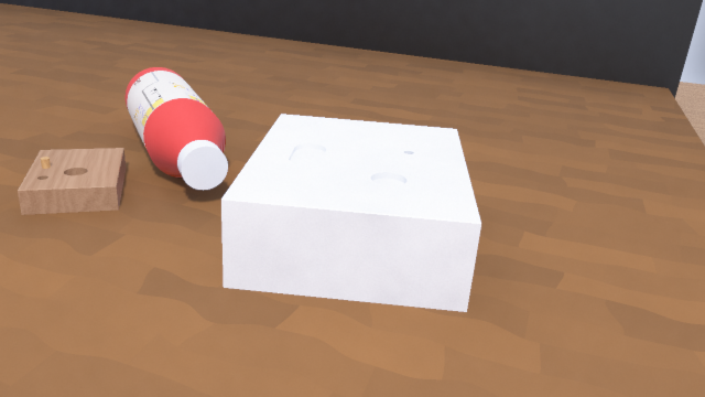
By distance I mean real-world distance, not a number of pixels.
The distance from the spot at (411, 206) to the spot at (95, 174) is 221 millimetres.
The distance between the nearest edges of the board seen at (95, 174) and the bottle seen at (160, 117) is 14 millimetres.
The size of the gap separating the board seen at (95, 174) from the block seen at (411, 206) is 90 millimetres.
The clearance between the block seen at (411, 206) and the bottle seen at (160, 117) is 25 millimetres.
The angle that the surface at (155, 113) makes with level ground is 44 degrees.
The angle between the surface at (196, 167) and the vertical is 0 degrees.
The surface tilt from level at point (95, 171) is 0 degrees.
